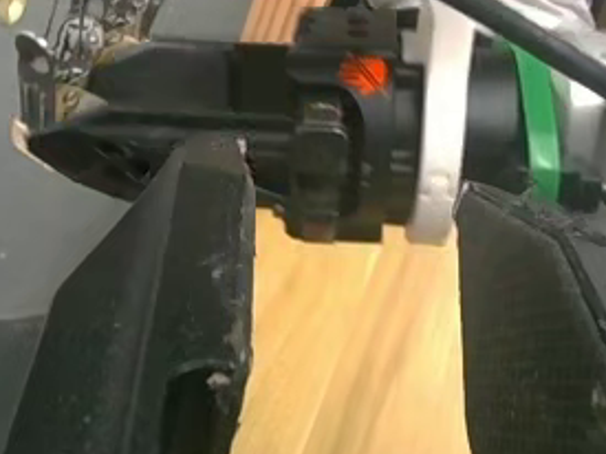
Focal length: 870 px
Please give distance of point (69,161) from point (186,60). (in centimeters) Estimated: 3.9cm.
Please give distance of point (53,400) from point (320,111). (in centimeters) Estimated: 15.2cm.
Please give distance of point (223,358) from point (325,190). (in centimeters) Estimated: 15.0cm.
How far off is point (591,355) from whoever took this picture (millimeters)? Its depth is about 69mm.
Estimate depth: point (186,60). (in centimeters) Roughly 22.0cm.
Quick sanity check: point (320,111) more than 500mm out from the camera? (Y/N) N
